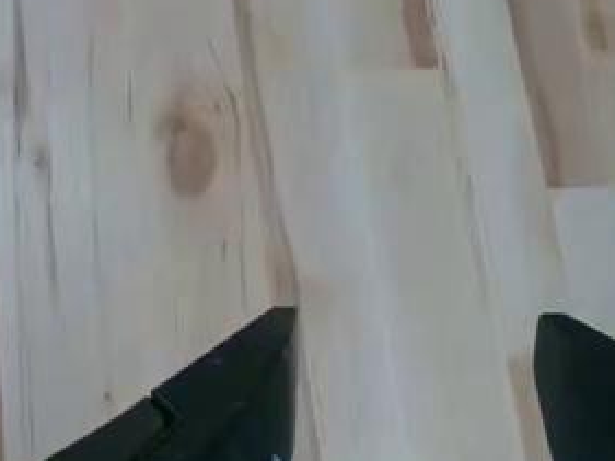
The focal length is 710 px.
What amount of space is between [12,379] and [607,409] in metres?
0.20

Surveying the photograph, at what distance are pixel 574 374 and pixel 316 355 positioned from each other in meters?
0.18

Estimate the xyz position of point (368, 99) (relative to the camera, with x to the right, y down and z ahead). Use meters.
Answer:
(0.026, -0.055, 0.298)

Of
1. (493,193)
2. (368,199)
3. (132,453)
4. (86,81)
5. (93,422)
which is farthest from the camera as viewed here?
(493,193)

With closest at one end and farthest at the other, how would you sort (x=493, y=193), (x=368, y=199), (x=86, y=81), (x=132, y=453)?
(x=132, y=453) → (x=86, y=81) → (x=368, y=199) → (x=493, y=193)

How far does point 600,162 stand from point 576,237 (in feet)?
0.14

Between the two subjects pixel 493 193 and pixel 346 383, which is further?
pixel 493 193

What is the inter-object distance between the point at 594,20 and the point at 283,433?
1.084 ft

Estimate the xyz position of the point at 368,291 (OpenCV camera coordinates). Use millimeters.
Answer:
(24, 24, 276)

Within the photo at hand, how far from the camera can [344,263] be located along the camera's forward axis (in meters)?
0.28

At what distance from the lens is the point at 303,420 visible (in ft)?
0.84

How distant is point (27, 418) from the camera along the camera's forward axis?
0.23m

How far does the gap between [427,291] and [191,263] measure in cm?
9.5

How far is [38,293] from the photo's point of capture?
0.24 m

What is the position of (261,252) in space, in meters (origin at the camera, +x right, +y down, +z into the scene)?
(-0.016, 0.008, 0.266)

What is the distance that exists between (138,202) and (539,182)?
0.18m

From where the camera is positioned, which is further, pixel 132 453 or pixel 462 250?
pixel 462 250

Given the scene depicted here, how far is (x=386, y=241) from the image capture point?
28.4 centimetres

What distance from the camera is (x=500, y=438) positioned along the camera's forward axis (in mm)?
278

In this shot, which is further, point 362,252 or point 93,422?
point 362,252

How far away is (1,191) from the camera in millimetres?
242

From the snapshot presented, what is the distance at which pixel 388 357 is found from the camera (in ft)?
0.89

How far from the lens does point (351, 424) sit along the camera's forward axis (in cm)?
26.0
